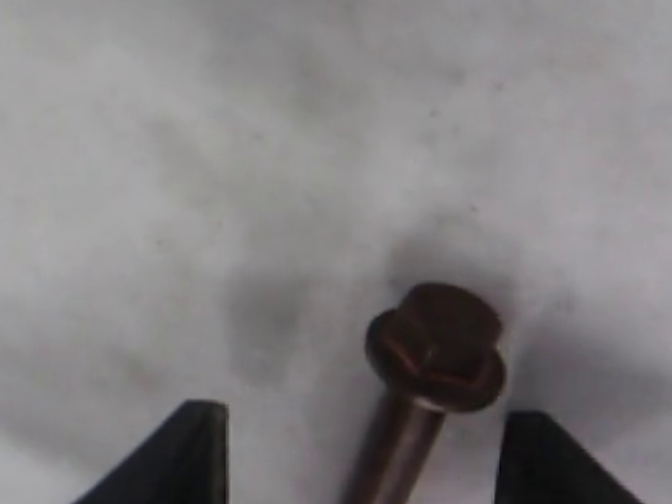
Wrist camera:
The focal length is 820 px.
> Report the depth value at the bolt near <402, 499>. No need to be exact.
13 centimeters
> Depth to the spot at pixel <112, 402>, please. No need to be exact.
14 centimeters
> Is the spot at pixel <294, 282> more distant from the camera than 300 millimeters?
no
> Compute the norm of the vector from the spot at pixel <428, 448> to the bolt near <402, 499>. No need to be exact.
1 centimeter
